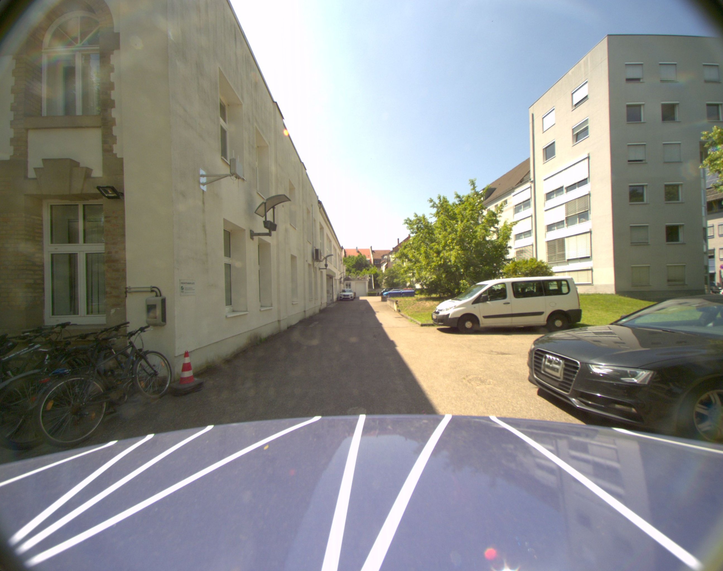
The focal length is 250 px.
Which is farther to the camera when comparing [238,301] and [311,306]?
[311,306]

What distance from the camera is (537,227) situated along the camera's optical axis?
1028 inches

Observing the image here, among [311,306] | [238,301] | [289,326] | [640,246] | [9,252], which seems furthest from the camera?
[640,246]

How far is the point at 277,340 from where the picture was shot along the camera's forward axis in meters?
8.73

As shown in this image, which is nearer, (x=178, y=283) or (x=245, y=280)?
(x=178, y=283)

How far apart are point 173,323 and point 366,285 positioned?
56403mm

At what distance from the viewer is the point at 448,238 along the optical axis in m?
16.7

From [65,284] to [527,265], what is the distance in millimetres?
26206

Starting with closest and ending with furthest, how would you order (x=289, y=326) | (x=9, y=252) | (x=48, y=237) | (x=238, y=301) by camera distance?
(x=9, y=252)
(x=48, y=237)
(x=238, y=301)
(x=289, y=326)

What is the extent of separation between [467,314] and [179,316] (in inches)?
315

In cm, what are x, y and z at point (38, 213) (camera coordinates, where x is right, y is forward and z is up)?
(-571, 446, 131)

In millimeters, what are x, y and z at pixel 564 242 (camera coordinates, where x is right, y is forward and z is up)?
(18321, 23066, 4178)

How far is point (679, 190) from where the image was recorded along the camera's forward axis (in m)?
19.3

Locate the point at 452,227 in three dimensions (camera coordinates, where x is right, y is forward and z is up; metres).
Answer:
(5.76, 16.39, 3.93)

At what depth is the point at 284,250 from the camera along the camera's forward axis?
33.6 feet

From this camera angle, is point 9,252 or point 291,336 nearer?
point 9,252

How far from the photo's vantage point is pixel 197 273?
4890 millimetres

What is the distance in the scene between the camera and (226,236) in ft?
22.4

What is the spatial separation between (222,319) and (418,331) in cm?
716

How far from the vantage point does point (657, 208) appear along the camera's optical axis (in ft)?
62.7

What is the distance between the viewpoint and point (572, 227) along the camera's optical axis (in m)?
22.4

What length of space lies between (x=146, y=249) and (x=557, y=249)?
29.5 m

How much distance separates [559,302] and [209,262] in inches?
409
